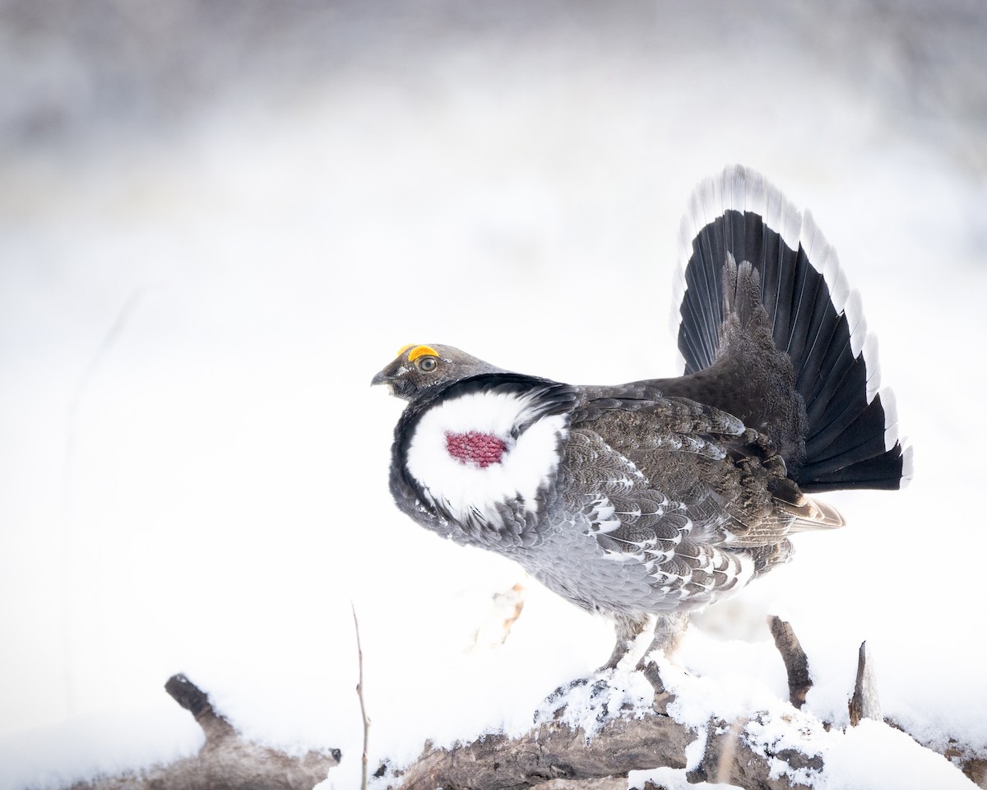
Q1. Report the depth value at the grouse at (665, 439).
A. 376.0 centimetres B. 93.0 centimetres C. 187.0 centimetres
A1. B. 93.0 centimetres

